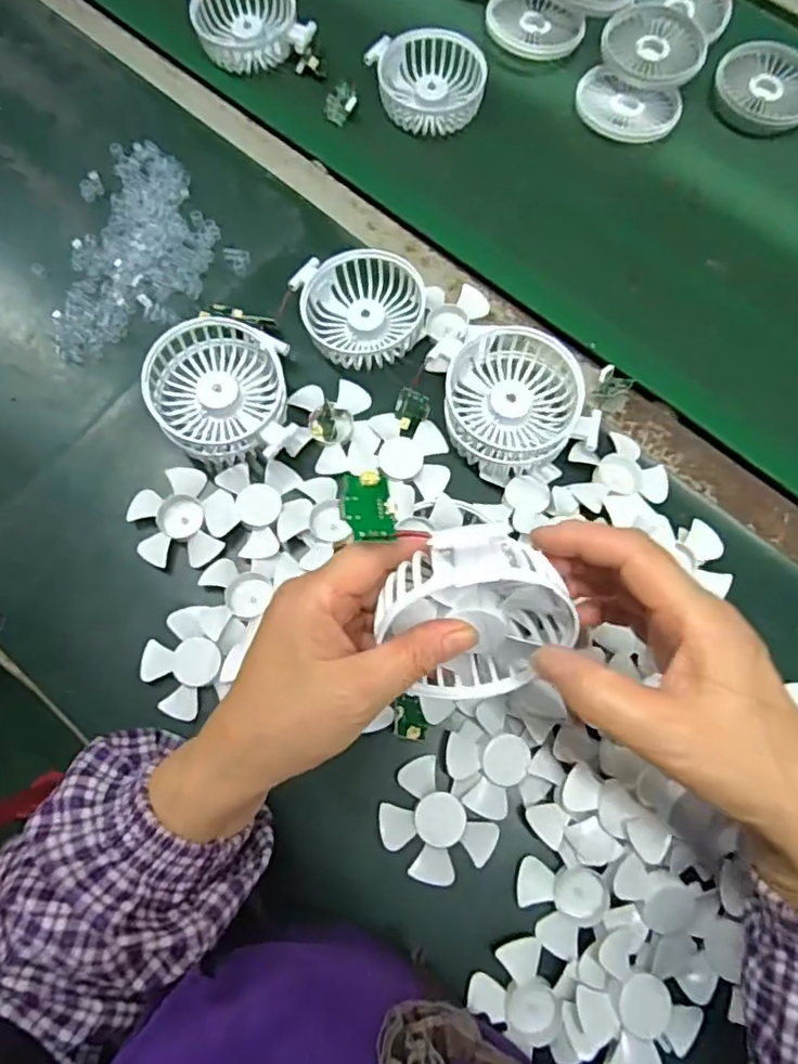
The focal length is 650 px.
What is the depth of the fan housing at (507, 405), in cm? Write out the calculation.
Edges: (503, 326), (503, 486)
True span ≈ 10.9 cm
Apparent span = 486 - 326 = 160 px
Distance = focal length × true span / apparent span = 650 × 10.9 / 160 = 44.3 cm
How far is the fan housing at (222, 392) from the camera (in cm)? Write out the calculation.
Edges: (216, 316), (216, 467)
True span ≈ 10.4 cm
Apparent span = 467 - 316 = 151 px
Distance = focal length × true span / apparent span = 650 × 10.4 / 151 = 44.8 cm
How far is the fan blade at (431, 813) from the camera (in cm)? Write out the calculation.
Edges: (399, 770), (483, 866)
True span ≈ 7.8 cm
Apparent span = √((483 - 399)² + (866 - 770)²) = 128 px
Distance = focal length × true span / apparent span = 650 × 7.8 / 128 = 39.6 cm
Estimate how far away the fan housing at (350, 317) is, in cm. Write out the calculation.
Edges: (291, 287), (425, 288)
True span ≈ 9.9 cm
Apparent span = √((425 - 291)² + (288 - 287)²) = 134 px
Distance = focal length × true span / apparent span = 650 × 9.9 / 134 = 48.0 cm
